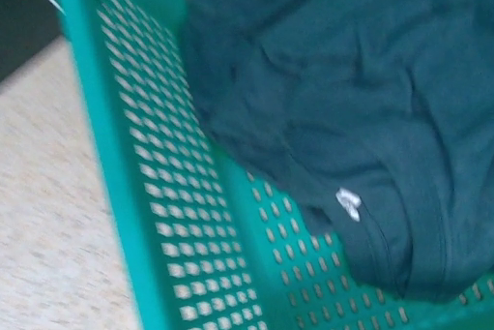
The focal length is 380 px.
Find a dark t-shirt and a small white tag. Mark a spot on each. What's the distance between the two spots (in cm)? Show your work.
Dark t-shirt: at (379, 105), depth ≈ 21.2 cm
Small white tag: at (348, 202), depth ≈ 21.8 cm
Gap in the image plane ≈ 5.7 cm
Depth gap = 21.8 - 21.2 = 0.6 cm
Total distance = sqrt(gap in the image plane^2 + depth gap^2) = sqrt(5.7^2 + 0.6^2) = 5.7 cm
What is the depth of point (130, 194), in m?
0.174
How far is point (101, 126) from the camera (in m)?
0.182
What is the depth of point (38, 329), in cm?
29.7
